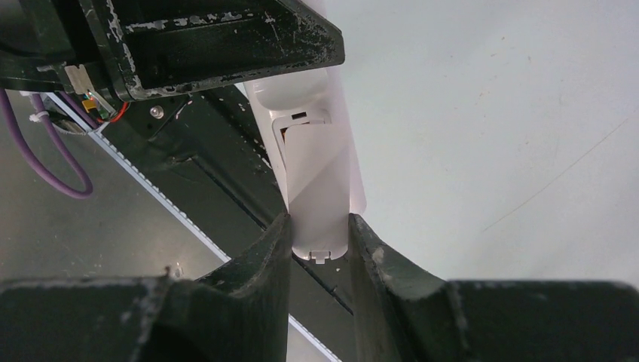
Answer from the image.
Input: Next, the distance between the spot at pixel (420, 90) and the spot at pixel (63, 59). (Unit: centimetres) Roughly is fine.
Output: Close to 31 cm.
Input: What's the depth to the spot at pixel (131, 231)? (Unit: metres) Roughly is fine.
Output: 0.39 m from the camera.
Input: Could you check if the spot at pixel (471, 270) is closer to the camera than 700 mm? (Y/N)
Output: Y
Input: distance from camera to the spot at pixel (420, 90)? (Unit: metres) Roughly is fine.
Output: 0.34 m.
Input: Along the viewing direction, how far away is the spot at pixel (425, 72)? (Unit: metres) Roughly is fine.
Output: 0.34 m, roughly.
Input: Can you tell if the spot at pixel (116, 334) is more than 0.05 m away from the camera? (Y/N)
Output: N
